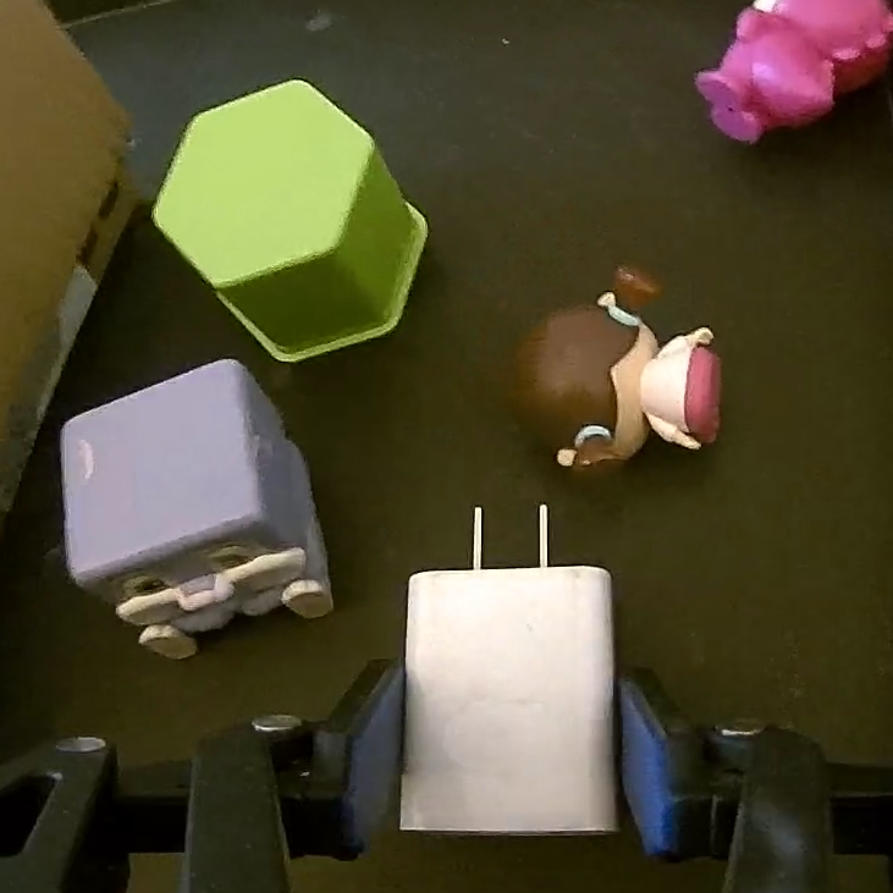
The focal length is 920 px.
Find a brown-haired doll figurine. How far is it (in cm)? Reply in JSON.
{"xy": [597, 385], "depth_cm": 18.5}
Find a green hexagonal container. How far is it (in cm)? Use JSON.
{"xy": [279, 203], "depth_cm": 18.7}
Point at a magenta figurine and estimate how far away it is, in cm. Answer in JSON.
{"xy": [815, 38], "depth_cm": 21.1}
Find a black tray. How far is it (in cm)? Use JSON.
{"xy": [517, 32], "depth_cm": 26.8}
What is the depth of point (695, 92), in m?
0.245
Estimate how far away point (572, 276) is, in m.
0.225
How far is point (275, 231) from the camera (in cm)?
18.6
